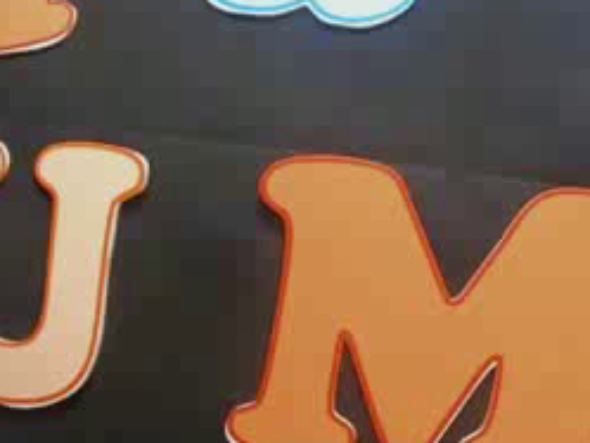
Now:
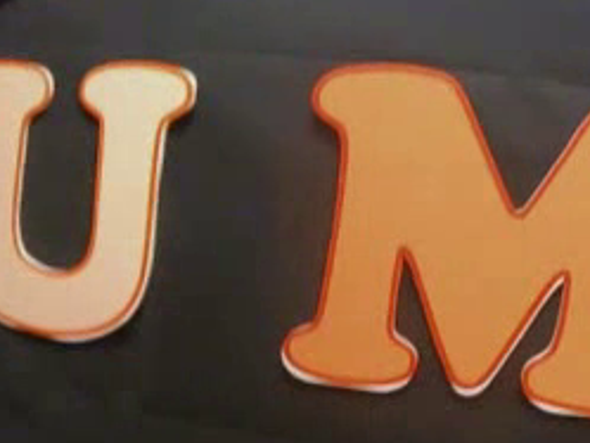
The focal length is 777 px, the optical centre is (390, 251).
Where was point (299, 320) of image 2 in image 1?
[242, 398]
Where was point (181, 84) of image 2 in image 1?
[133, 166]
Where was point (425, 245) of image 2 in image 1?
[364, 329]
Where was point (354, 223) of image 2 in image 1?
[296, 308]
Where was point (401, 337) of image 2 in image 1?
[340, 416]
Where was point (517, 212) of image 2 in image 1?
[453, 299]
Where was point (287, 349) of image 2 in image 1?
[231, 425]
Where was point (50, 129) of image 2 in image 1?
[5, 202]
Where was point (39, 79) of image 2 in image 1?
out of view
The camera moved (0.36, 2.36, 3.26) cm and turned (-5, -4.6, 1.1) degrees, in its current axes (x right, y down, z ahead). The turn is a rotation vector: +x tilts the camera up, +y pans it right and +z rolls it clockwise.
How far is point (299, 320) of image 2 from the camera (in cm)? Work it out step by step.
In image 1: (242, 398)
Lens distortion: too large to triangulate
Depth by eye ≈ 71.5 cm
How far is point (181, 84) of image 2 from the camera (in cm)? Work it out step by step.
In image 1: (133, 166)
Lens distortion: too large to triangulate
Depth by eye ≈ 72.3 cm
